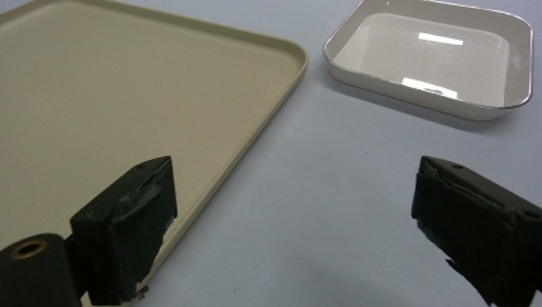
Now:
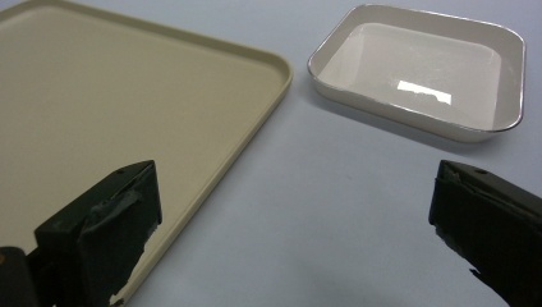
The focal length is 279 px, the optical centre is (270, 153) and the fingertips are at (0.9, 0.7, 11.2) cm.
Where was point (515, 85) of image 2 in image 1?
[524, 67]
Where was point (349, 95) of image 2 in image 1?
[364, 78]
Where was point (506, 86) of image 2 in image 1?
[515, 69]
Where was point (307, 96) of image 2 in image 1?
[322, 80]
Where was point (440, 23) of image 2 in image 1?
[448, 12]
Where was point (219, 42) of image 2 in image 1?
[235, 31]
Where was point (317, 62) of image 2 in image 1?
[332, 47]
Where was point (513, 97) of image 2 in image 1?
[522, 78]
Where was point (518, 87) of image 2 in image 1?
[527, 69]
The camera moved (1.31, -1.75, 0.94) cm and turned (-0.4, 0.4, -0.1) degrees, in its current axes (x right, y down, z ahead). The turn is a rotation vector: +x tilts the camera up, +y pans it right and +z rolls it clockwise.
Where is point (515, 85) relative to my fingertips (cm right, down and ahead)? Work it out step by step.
Same point in image 1: (524, 67)
Lens distortion: small
Without the rotation = (524, 67) rotated by (0.4, -0.4, 0.1) degrees = (521, 66)
Parallax in y = 66 - 85 = -19 px
Pixels from centre = 66 - 153 = -87 px
Depth = (focal length * move down - pixels from centre * move ahead) / parallax = (279 * (-1.75) - (-87) * 0.94) / (-19) = (-488.25 - (-81.78)) / (-19) = -406.47 / (-19) = 21.4 cm
Right of the camera ~ 19.0 cm
Down from the camera ~ -5.3 cm
From the fingertips = (right, down, depth) - fingertips = (19.0, -5.3, 21.4) - (0.9, 0.7, 11.2) = (18.1, -6.0, 10.2) cm
Between the fingers? no
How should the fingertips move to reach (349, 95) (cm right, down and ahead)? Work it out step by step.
Same point in image 1: (364, 78)
Lens distortion: small
Without the rotation = (364, 78) rotated by (0.4, -0.4, 0.1) degrees = (362, 76)
Parallax in y = 76 - 95 = -19 px
Pixels from centre = 76 - 153 = -77 px
Depth = (focal length * move down - pixels from centre * move ahead) / parallax = (279 * (-1.75) - (-77) * 0.94) / (-19) = (-488.25 - (-72.38)) / (-19) = -415.87 / (-19) = 21.9 cm
Right of the camera = (x - centre x) * depth / focal length = (349 - 270) * 21.9 / 279 = 6.2 cm
Down from the camera = (y - centre y) * depth / focal length = (95 - 153) * 21.9 / 279 = -4.6 cm
From the fingertips = (right, down, depth) - fingertips = (6.2, -4.6, 21.9) - (0.9, 0.7, 11.2) = (5.3, -5.3, 10.7) cm
Between the fingers? no
